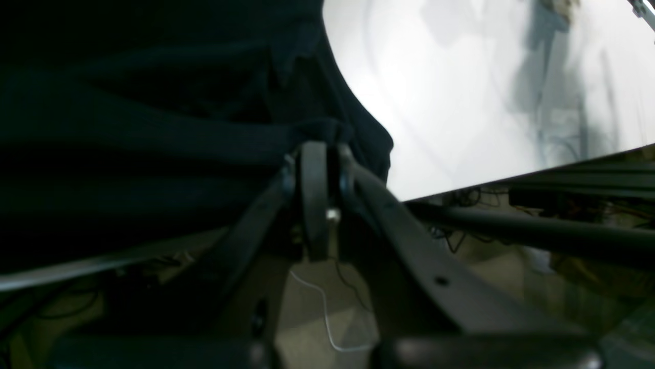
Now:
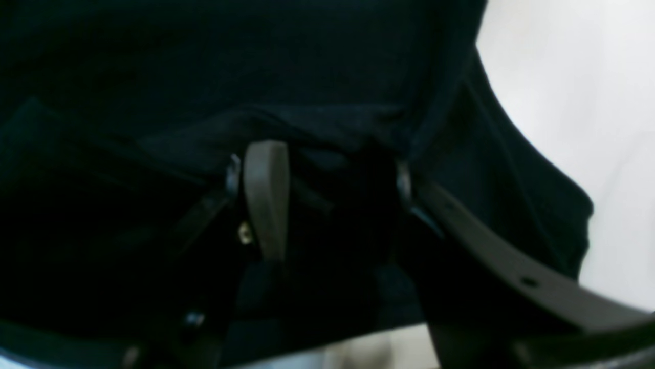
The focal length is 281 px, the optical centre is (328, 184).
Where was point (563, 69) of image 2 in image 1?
[364, 32]
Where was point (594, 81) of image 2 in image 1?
[382, 41]
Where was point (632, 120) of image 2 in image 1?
[405, 67]
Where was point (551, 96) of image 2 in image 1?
[357, 49]
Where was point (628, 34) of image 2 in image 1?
[401, 13]
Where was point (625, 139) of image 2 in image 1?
[401, 79]
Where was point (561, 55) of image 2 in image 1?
[362, 23]
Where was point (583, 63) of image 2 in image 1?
[375, 29]
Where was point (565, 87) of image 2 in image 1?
[365, 44]
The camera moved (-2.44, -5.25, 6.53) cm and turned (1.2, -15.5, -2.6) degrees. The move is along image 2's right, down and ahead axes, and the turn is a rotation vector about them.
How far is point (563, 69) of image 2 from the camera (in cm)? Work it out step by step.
In image 1: (364, 32)
Lens distortion: small
With the camera's turn undone = (364, 32) rotated by (-1.2, 15.5, 2.6) degrees = (453, 32)
Parallax in x = 453 - 563 = -110 px
Pixels from centre = 453 - 328 = 125 px
Depth = (focal length * move right - pixels from centre * move ahead) / parallax = (281 * (-2.44) - 125 * 6.53) / (-110) = (-685.64 - 816.25) / (-110) = -1501.89 / (-110) = 13.7 cm
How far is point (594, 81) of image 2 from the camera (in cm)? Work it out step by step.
In image 1: (382, 41)
Lens distortion: small
With the camera's turn undone = (382, 41) rotated by (-1.2, 15.5, 2.6) degrees = (473, 39)
Parallax in x = 473 - 594 = -121 px
Pixels from centre = 473 - 328 = 145 px
Depth = (focal length * move right - pixels from centre * move ahead) / parallax = (281 * (-2.44) - 145 * 6.53) / (-121) = (-685.64 - 946.85) / (-121) = -1632.49 / (-121) = 13.5 cm
